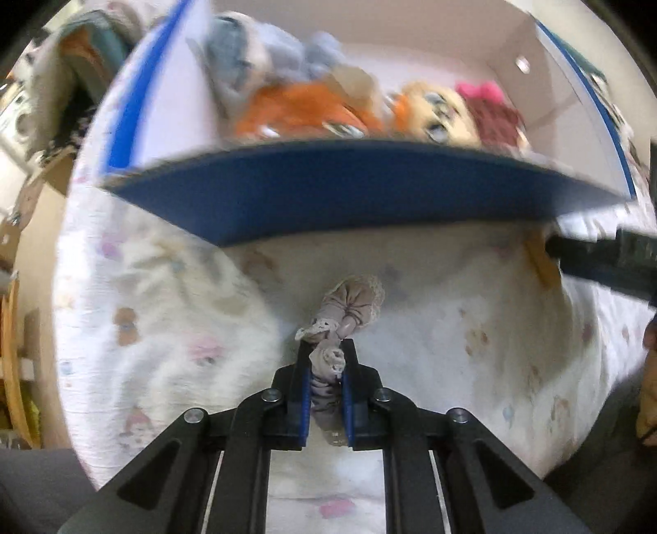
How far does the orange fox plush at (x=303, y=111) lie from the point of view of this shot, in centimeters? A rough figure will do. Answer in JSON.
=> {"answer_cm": 12}
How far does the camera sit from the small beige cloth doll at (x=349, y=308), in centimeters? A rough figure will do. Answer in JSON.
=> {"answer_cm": 13}
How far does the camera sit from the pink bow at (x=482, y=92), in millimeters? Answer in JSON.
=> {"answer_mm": 149}
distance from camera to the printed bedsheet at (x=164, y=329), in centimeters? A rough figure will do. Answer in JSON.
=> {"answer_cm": 13}
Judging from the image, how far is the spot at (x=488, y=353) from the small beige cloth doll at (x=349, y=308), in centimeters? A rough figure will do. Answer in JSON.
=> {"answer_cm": 10}
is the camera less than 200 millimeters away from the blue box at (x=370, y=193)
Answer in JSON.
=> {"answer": true}
